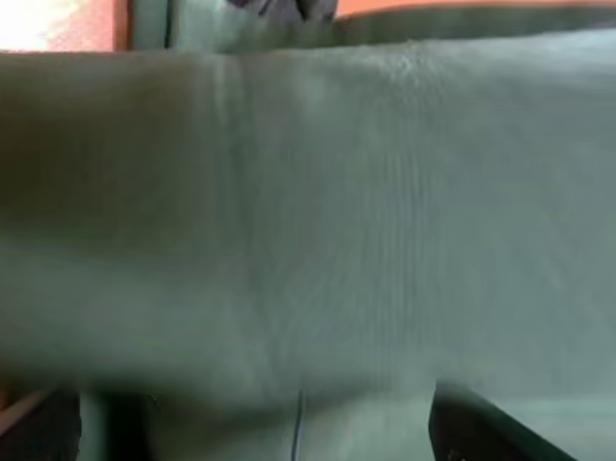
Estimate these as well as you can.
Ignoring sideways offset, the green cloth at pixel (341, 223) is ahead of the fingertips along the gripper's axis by 4.0 centimetres.
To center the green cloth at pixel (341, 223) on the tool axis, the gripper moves 2.2 centimetres to the right and 2.0 centimetres up.
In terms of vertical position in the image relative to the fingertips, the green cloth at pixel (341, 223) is further up.
